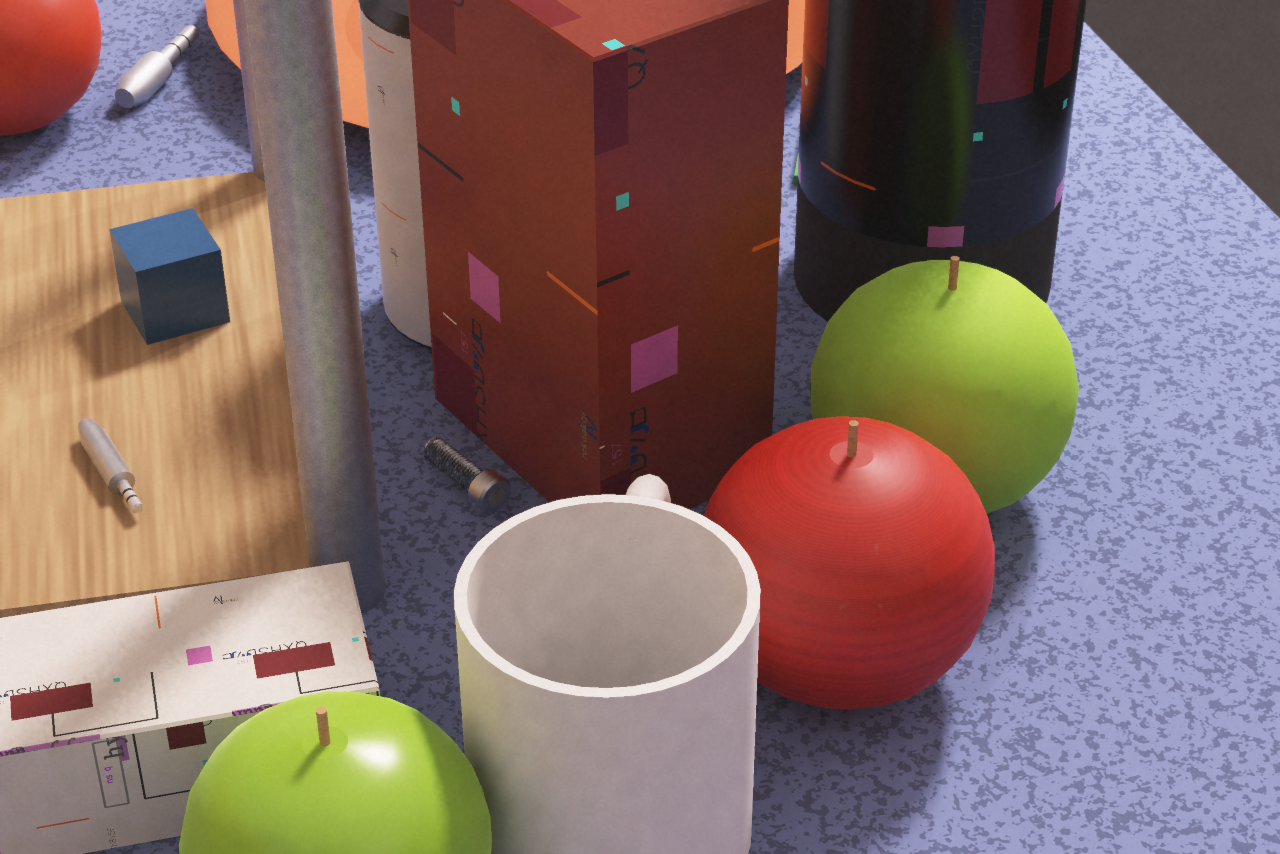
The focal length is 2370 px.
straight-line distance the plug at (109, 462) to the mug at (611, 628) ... 18 cm
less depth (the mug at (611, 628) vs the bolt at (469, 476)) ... The mug
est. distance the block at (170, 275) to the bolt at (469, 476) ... 12 cm
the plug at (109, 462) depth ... 70 cm
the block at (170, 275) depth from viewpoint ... 75 cm
